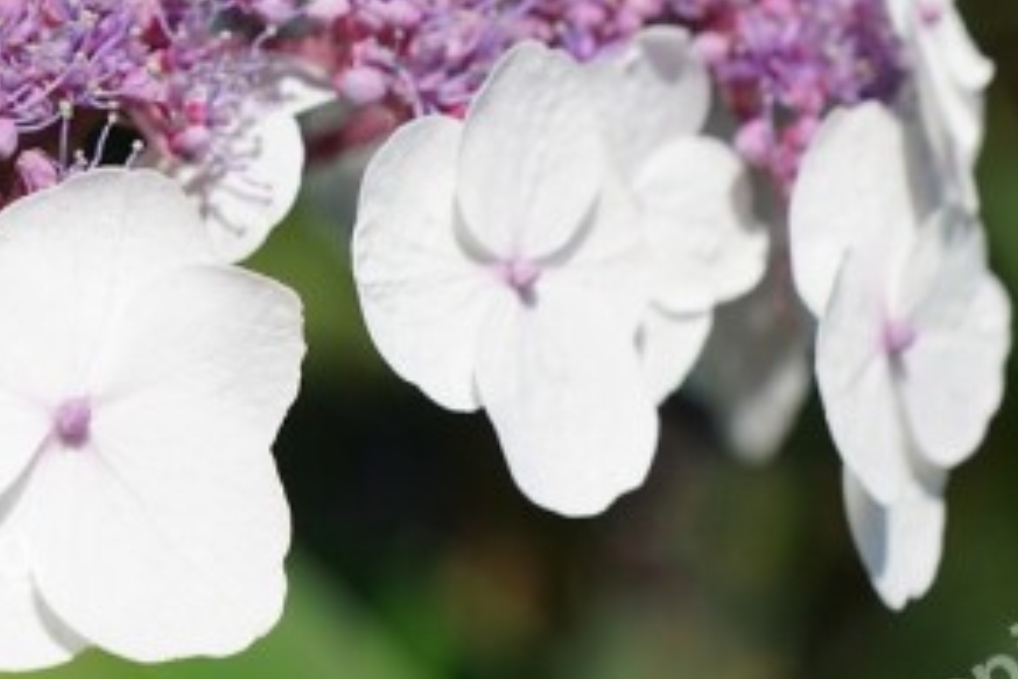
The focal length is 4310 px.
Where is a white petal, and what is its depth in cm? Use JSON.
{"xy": [421, 264], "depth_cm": 28.7}
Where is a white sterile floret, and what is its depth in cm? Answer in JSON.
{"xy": [68, 432], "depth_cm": 27.6}
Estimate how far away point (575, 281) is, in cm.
29.2
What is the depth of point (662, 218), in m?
0.299
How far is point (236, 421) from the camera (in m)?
0.275
